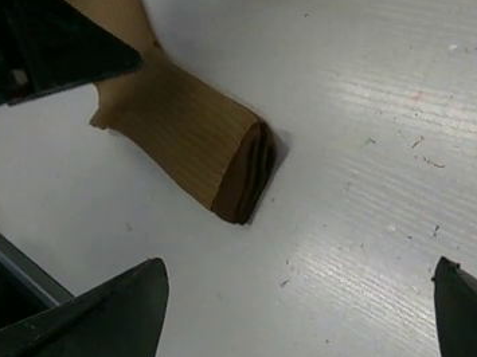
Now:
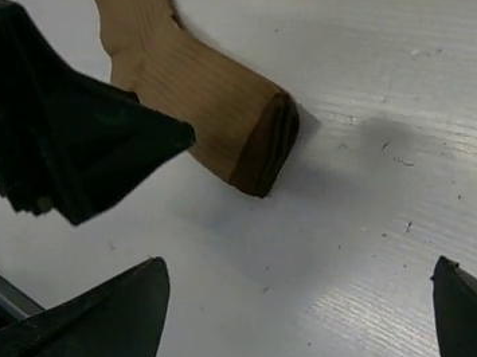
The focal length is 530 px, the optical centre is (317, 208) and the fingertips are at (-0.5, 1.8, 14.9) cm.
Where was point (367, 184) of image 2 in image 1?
[394, 184]
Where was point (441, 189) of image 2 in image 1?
[472, 194]
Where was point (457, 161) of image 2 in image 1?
out of view
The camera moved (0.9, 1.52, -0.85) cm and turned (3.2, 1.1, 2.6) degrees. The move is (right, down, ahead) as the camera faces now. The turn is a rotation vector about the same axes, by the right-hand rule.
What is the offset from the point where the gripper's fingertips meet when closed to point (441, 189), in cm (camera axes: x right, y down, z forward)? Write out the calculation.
In image 1: (472, 194)
Lens distortion: small
Without the rotation = (472, 194) rotated by (-3.2, -1.1, -2.6) degrees = (461, 217)
Disparity in y = 217 - 189 = 28 px
Pixels from centre = 217 - 208 = 9 px
Depth = (focal length * move down - pixels from centre * move ahead) / disparity = (530 * 1.52 - 9 * (-0.85)) / 28 = (805.6 - (-7.65)) / 28 = 813.25 / 28 = 29.0 cm
Right of the camera = (x - centre x) * depth / focal length = (441 - 317) * 29.0 / 530 = 6.8 cm
Down from the camera = (y - centre y) * depth / focal length = (189 - 208) * 29.0 / 530 = -1.0 cm
From the fingertips = (right, down, depth) - fingertips = (6.8, -1.0, 29.0) - (-0.5, 1.8, 14.9) = (7.3, -2.8, 14.1) cm
Would closing now pinch that exact spot? no
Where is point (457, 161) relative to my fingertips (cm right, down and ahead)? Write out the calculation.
In image 1: out of view, so can't triangulate
Estimated depth ~ 29.4 cm
Right of the camera = (x - centre x) * depth / focal length = (457 - 317) * 29.4 / 530 = 7.8 cm
Down from the camera = (y - centre y) * depth / focal length = (161 - 208) * 29.4 / 530 = -2.6 cm
From the fingertips = (right, down, depth) - fingertips = (7.8, -2.6, 29.4) - (-0.5, 1.8, 14.9) = (8.3, -4.4, 14.5) cm
Would closing now pinch that exact spot? no
